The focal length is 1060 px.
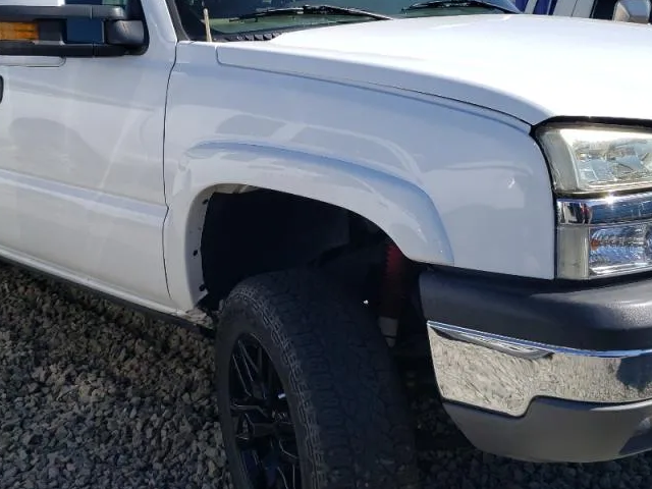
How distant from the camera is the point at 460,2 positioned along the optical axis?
3911mm

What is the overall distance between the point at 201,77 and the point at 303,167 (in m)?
0.55

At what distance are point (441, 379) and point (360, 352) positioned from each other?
11.0 inches

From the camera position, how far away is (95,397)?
4.35m

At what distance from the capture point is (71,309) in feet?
17.7

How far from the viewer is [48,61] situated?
3.71 metres

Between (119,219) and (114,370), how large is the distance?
131cm

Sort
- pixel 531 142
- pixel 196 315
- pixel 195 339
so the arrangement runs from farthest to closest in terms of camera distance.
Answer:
pixel 195 339 > pixel 196 315 > pixel 531 142

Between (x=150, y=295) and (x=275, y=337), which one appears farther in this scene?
(x=150, y=295)

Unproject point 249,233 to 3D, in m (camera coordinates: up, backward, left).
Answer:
(0.04, -3.47, 0.25)

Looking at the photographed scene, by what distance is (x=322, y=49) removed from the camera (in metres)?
2.98

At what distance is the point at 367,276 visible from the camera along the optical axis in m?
3.38

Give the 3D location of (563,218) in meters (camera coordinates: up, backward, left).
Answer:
(0.06, -2.40, -0.53)

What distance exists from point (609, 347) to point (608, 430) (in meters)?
0.23

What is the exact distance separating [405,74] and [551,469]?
1730mm

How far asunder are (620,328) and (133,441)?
2.19 meters

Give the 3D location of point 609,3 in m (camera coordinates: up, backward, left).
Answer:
(1.58, -6.92, -1.86)

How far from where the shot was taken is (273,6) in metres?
3.46

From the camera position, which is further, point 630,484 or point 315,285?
point 630,484

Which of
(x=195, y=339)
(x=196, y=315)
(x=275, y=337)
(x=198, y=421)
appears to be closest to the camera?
(x=275, y=337)

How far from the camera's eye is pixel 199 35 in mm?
3310

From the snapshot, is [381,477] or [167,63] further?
[167,63]

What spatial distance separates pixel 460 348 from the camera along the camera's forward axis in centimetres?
253
